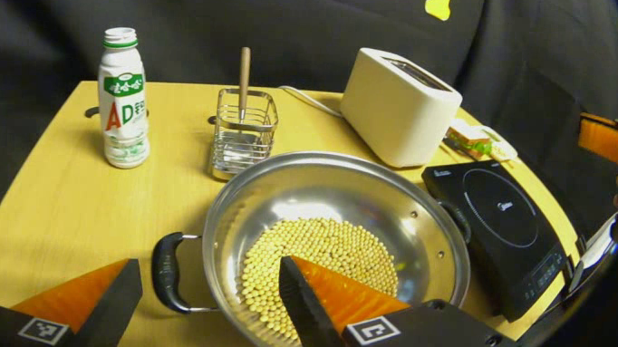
1. What distance separates the point at (400, 187) from the camera in mm? No need to be exact.
358mm.
2. What's the z-distance of the point at (41, 172) from the camera in mm? No need to be exact.
251mm.
3. Distance of the point at (421, 112) from the lens in mm? No need to be exact.
443mm.
4. What's the depth to the point at (34, 170) in mm? No need to be exact.
248mm.
